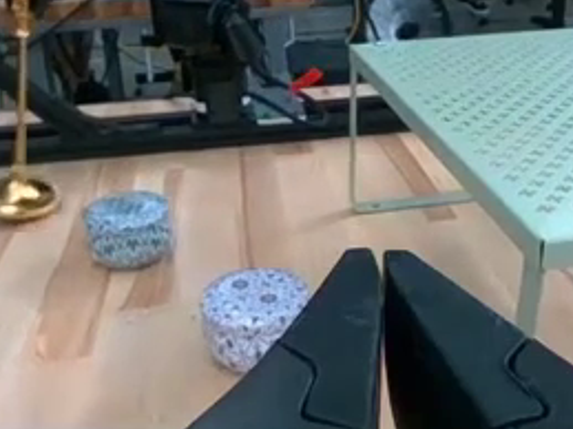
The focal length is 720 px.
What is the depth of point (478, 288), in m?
0.48
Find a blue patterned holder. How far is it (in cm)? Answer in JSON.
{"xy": [129, 217], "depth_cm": 51.2}
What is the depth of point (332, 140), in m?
0.75
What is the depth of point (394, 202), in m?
0.61
